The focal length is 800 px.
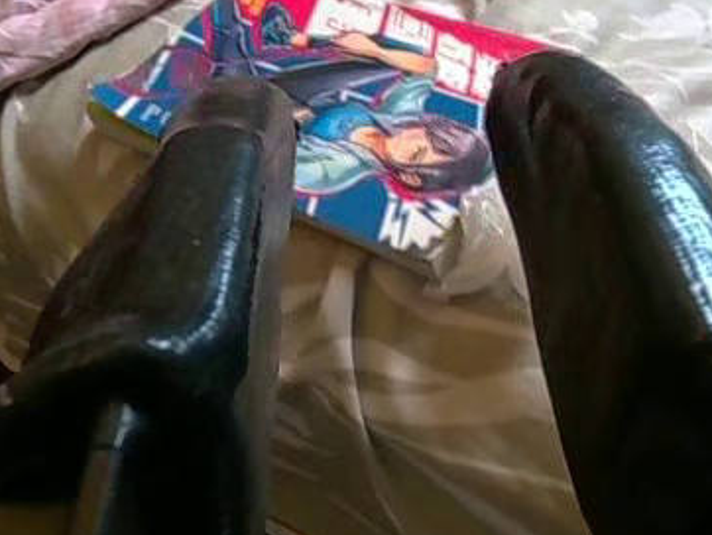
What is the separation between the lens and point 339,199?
1.178 ft

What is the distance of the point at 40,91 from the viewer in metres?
0.47

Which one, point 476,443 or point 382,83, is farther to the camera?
point 382,83

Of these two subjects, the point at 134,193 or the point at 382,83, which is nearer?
the point at 134,193

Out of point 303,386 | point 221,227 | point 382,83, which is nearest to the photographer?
point 221,227

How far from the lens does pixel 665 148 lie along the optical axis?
6.9cm

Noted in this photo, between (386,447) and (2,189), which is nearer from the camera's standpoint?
(386,447)

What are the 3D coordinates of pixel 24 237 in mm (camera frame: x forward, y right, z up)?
(450, -185, 17)

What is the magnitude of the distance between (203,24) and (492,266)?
0.24m

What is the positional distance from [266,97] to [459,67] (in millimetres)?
331

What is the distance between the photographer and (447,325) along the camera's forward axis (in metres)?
0.34

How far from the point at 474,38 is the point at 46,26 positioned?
256 millimetres

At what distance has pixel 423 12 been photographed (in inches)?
16.95

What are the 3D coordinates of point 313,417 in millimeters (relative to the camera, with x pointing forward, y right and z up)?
(366, -19, -68)

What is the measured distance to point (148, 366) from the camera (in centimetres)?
6.8

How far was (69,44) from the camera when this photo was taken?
464 mm

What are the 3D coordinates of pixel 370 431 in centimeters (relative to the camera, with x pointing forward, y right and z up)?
(34.5, 0.7, -7.0)

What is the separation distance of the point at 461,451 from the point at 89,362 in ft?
0.90

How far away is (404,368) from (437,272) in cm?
4.3

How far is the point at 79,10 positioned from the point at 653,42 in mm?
337

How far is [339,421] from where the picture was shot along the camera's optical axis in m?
0.35

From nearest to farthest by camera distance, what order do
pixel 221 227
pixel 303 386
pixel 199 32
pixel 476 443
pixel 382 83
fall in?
1. pixel 221 227
2. pixel 476 443
3. pixel 303 386
4. pixel 382 83
5. pixel 199 32

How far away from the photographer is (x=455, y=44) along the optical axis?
16.23 inches
